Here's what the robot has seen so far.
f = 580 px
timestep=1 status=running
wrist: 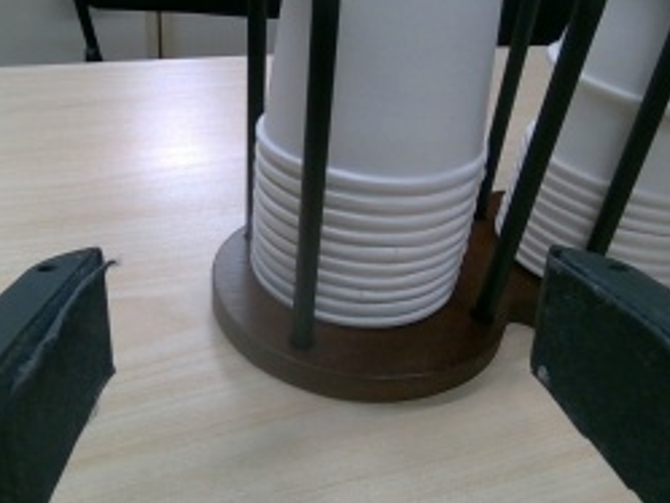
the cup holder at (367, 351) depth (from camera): 7 in
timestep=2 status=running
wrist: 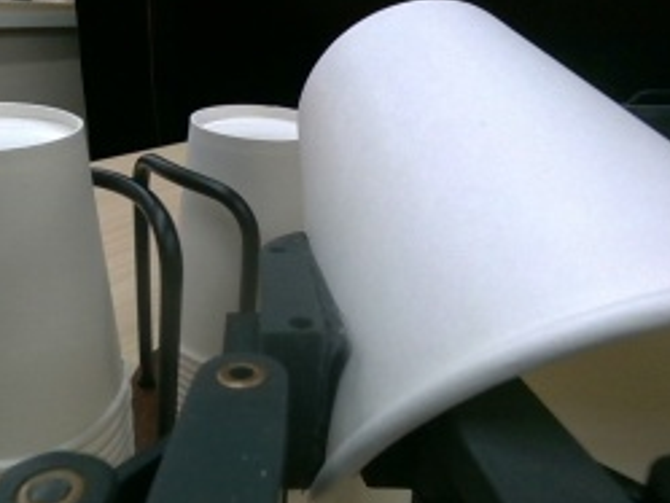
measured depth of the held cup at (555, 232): 3 in
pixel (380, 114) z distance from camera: 4 in
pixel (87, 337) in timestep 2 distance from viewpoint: 7 in
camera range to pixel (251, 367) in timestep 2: 3 in
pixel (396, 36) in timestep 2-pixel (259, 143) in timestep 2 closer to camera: Pixel (396, 36) in timestep 2
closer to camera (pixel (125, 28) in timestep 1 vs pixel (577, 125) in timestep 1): Pixel (577, 125) in timestep 1
